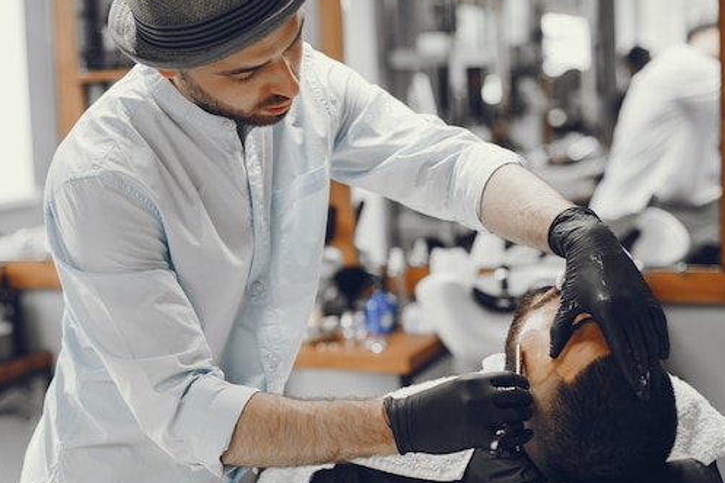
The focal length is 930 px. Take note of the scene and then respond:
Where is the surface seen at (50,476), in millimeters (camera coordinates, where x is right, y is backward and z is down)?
(-504, -1483, 379)

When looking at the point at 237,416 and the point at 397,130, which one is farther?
the point at 397,130

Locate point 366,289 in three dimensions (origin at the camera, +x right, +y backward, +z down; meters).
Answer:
(0.01, -2.98, 0.15)

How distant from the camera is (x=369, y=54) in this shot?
301 centimetres

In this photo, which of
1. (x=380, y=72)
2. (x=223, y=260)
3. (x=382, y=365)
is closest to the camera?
(x=223, y=260)

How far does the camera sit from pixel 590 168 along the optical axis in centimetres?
309

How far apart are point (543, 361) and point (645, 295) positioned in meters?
0.17

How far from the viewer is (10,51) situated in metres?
3.54

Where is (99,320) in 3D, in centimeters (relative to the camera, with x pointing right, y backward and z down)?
(-36, -126, 11)

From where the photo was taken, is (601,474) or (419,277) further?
(419,277)

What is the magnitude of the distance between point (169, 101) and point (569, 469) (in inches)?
29.9

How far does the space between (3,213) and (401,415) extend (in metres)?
2.97

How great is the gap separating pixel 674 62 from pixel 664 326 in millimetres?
1986

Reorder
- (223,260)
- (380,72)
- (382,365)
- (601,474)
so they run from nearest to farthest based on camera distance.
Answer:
(601,474), (223,260), (382,365), (380,72)

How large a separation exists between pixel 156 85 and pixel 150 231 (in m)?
0.23

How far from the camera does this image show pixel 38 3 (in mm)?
3302

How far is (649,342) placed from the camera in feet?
3.72

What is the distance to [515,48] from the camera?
309 centimetres

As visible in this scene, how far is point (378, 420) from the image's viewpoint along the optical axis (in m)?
1.15

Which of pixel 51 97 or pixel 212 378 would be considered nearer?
pixel 212 378

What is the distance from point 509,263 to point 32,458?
5.50 feet

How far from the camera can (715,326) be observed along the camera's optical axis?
2567 millimetres

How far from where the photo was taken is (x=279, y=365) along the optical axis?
4.70 feet
